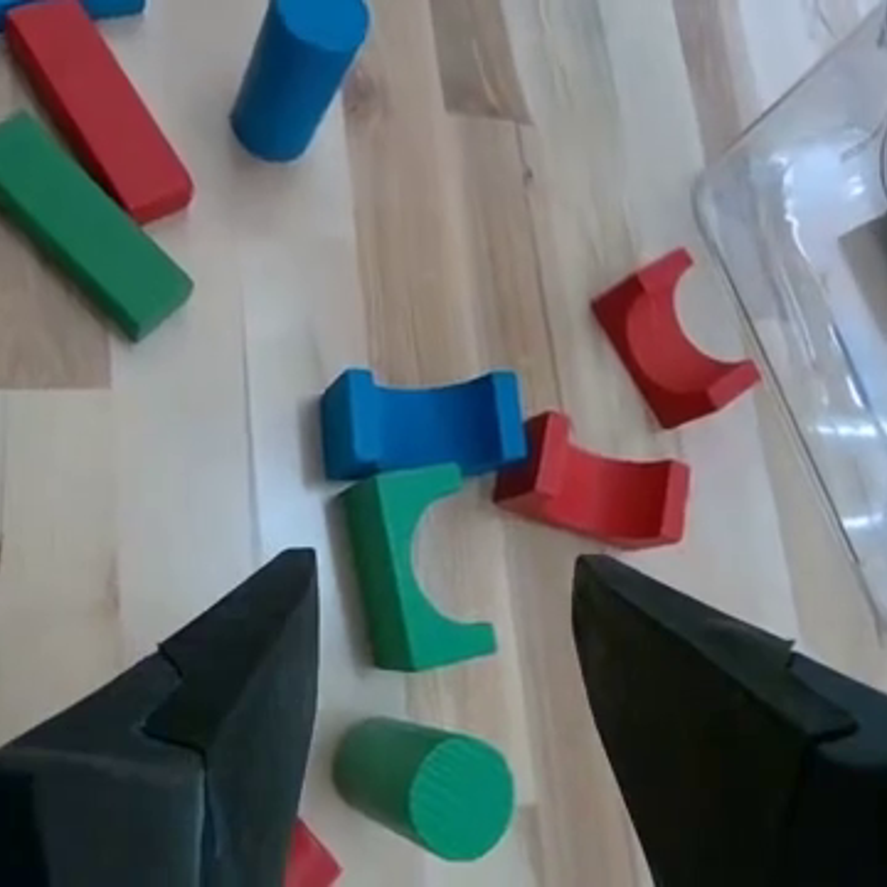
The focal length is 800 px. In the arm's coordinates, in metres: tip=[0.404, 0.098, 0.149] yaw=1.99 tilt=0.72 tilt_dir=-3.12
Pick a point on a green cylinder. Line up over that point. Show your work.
Green cylinder: at (422, 789)
Spot straight below the gripper: (261, 641)
Error right in the picture ≈ 0.031 m
Error up in the picture ≈ -0.038 m
Picture right, in the arm's axes = (cos(yaw), sin(yaw)) = (cos(1.99), sin(1.99)) = (-0.407, 0.913)
Picture up, in the arm's axes = (-sin(yaw), cos(yaw)) = (-0.913, -0.407)
Move = error right × picture right + error up × picture up = 0.031 × (-0.407, 0.913) + (-0.038) × (-0.913, -0.407) = (0.022, 0.044) m
New position = tip + move = (0.404, 0.098) + (0.022, 0.044) = (0.426, 0.142) m
Distance to move = √(0.022² + 0.044²) = 0.049 m
Lined up before moving (within 0.02 m)? 0.049 ≥ 0.02, so no
